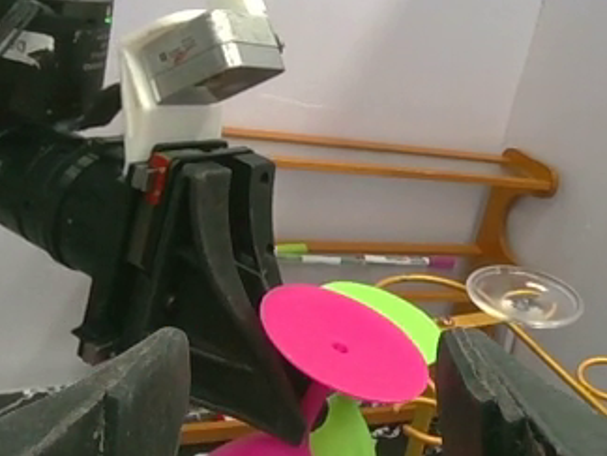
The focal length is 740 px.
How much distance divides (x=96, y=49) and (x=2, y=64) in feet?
0.128

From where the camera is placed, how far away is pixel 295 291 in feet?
1.051

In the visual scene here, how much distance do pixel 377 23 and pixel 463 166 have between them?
22.3 cm

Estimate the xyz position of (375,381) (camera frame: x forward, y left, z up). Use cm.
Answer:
(28.3, -2.8, -6.0)

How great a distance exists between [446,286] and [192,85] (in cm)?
69.8

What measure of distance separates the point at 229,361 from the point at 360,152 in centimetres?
61.2

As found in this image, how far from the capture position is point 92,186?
323 mm

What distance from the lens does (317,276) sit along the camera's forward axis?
0.882 metres

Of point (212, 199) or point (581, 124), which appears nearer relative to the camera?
point (212, 199)

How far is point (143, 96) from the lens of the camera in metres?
0.288

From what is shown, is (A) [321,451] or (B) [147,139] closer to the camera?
(B) [147,139]

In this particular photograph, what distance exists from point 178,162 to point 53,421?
8.04 inches

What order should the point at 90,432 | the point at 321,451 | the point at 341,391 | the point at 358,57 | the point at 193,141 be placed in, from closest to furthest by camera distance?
the point at 90,432 → the point at 341,391 → the point at 193,141 → the point at 321,451 → the point at 358,57

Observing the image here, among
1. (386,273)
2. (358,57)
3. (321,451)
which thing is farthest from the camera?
(386,273)

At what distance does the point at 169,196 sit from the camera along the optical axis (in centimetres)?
29.3

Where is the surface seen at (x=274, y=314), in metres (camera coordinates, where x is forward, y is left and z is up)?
(0.299, 0.011, -0.035)

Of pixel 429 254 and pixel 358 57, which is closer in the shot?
pixel 358 57

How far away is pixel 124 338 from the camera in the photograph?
12.38 inches

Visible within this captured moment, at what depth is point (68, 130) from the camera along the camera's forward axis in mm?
344

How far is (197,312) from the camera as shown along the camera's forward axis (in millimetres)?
312

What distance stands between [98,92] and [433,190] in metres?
0.681

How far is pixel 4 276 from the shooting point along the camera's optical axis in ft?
2.618

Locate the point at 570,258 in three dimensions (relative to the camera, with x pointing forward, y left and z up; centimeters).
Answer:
(89.0, -33.0, -3.7)
